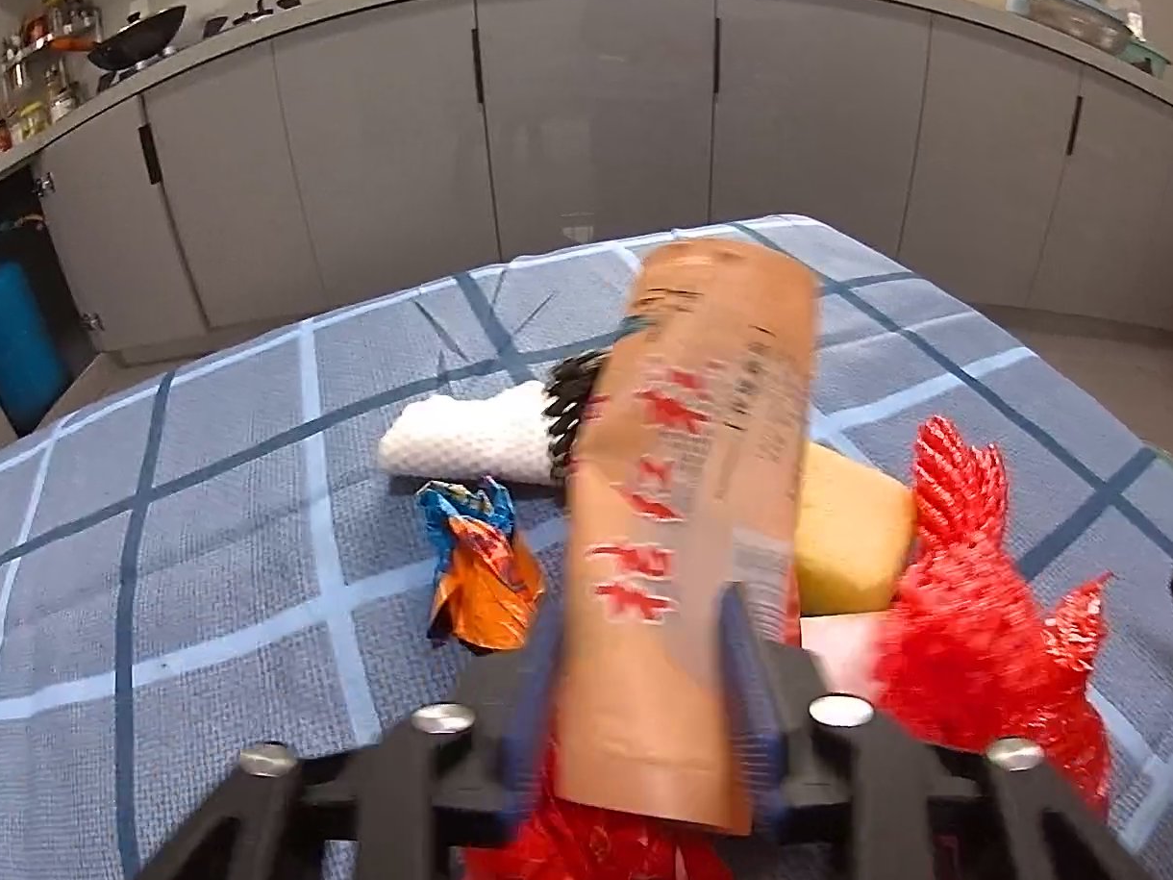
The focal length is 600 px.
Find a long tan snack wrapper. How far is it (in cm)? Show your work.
Position in the image: (690, 440)
Endpoints: (572, 520), (791, 541)
Span in pixels = √((791 − 572)² + (541 − 520)²) = 220 px
True span ≈ 5.1 cm
Distance from the camera = focal length × true span / span in pixels = 600 × 5.1 / 220 = 13.9 cm
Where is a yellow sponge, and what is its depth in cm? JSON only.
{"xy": [857, 514], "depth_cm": 17.9}
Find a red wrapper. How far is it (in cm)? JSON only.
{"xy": [974, 666], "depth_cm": 10.7}
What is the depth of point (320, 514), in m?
0.213
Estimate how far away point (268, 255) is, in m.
1.103
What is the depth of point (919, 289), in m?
0.360
